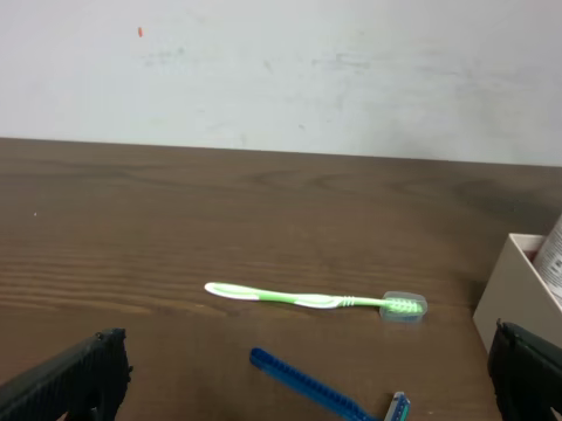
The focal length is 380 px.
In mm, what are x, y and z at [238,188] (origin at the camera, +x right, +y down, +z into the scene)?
(-56, -29, 509)

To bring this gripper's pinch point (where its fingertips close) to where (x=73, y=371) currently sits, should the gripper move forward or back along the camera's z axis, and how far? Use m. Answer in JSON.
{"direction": "back", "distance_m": 0.020}

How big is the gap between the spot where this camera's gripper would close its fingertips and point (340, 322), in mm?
237

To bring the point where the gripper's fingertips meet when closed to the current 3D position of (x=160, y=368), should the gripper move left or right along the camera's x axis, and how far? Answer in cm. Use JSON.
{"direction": "left", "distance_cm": 9.1}

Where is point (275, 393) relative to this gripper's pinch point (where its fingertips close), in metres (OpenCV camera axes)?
(-0.008, 0.093, 0.168)

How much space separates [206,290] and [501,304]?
0.244 metres

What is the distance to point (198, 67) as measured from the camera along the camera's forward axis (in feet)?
1.813

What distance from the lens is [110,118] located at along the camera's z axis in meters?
0.597

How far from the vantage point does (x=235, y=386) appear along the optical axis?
26.8 cm

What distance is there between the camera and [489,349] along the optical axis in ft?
0.262

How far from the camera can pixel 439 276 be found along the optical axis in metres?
0.372

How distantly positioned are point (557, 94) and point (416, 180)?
261 mm

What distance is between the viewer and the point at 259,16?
0.515 m

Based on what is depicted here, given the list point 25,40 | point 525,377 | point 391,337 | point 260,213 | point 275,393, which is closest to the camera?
point 525,377

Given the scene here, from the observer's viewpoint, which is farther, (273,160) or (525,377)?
(273,160)

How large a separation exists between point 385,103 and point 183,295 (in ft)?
1.351

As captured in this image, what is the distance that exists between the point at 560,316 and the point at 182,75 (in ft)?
1.740

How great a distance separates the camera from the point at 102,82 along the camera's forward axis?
0.568 meters

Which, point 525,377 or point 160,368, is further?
point 160,368

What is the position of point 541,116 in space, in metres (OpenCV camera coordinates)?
(0.411, -0.149, 0.573)

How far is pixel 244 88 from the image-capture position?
566mm

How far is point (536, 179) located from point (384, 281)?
0.382 meters

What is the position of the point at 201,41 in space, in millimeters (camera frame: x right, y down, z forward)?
(-109, -235, 533)

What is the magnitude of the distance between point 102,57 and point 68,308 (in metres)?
0.379

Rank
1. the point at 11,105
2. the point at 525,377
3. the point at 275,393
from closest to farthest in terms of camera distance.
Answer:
the point at 525,377 < the point at 275,393 < the point at 11,105

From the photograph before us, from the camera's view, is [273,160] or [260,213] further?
[273,160]

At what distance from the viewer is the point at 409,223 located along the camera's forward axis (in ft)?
1.482
